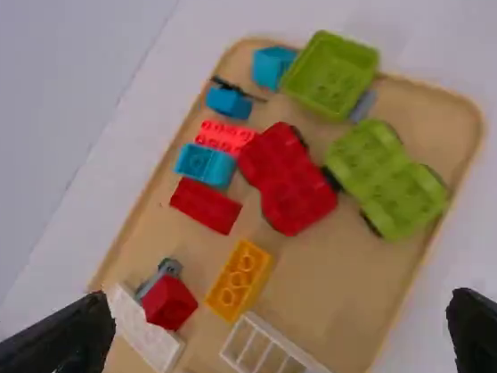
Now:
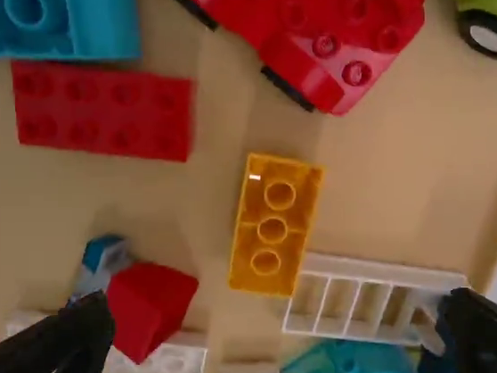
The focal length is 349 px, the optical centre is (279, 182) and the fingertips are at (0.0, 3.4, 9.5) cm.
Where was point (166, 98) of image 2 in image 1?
[224, 204]
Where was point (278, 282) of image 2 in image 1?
[227, 311]
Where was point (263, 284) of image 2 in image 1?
[221, 309]
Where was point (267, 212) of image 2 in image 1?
[237, 269]
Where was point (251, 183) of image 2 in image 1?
[237, 252]
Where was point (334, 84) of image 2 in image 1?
[286, 220]
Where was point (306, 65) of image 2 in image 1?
[273, 208]
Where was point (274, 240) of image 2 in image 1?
[234, 286]
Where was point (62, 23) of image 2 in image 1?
[203, 168]
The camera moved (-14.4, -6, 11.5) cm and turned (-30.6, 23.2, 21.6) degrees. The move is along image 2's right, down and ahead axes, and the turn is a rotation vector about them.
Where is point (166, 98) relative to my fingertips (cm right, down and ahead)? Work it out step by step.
In image 1: (224, 204)
Lens distortion: small
Without the rotation = (224, 204) rotated by (30.6, -23.2, -21.6) degrees = (18, 52)
Disparity in x = 18 - 166 = -148 px
Pixels from centre = 18 - 279 = -261 px
Depth = (focal length * move right - pixels from centre * move ahead) / disparity = (349 * (-14.4) - (-261) * 11.5) / (-148) = (-5025.6 - (-3001.5)) / (-148) = -2024.1 / (-148) = 13.7 cm
Right of the camera = (x - centre x) * depth / focal length = (166 - 279) * 13.7 / 349 = -4.4 cm
Down from the camera = (y - centre y) * depth / focal length = (98 - 182) * 13.7 / 349 = -3.3 cm
From the fingertips = (right, down, depth) - fingertips = (-4.4, -3.3, 13.7) - (0.0, 3.4, 9.5) = (-4.4, -6.7, 4.2) cm
Between the fingers? no
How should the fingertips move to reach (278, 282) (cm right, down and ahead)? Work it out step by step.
In image 1: (227, 311)
Lens distortion: small
Without the rotation = (227, 311) rotated by (30.6, -23.2, -21.6) degrees = (95, 164)
Disparity in x = 95 - 278 = -183 px
Pixels from centre = 95 - 279 = -184 px
Depth = (focal length * move right - pixels from centre * move ahead) / disparity = (349 * (-14.4) - (-184) * 11.5) / (-183) = (-5025.6 - (-2116)) / (-183) = -2909.6 / (-183) = 15.9 cm
Right of the camera = (x - centre x) * depth / focal length = (278 - 279) * 15.9 / 349 = 0.0 cm
Down from the camera = (y - centre y) * depth / focal length = (282 - 182) * 15.9 / 349 = 4.6 cm
From the fingertips = (right, down, depth) - fingertips = (0.0, 4.6, 15.9) - (0.0, 3.4, 9.5) = (0.0, 1.2, 6.4) cm
Between the fingers? no
